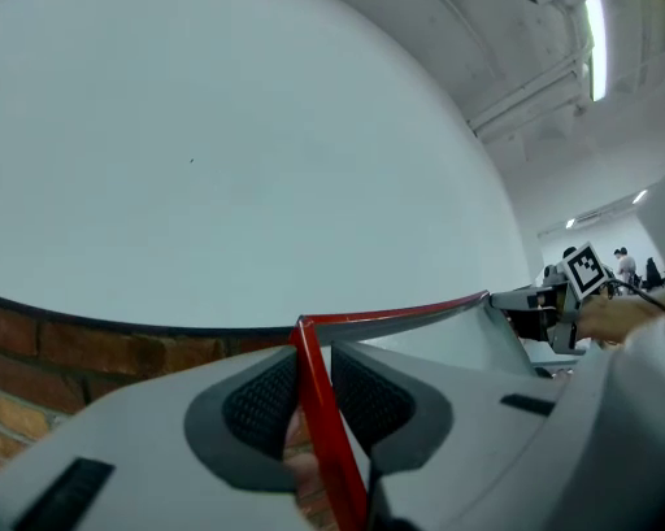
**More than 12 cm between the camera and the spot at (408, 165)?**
Yes.

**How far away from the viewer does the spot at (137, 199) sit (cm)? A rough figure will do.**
Roughly 8 cm.

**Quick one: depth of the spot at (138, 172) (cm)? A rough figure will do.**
Roughly 8 cm.

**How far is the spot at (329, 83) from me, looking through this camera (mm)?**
Roughly 220 mm.

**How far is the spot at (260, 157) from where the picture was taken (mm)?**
Roughly 138 mm.

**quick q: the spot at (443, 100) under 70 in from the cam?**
Yes.

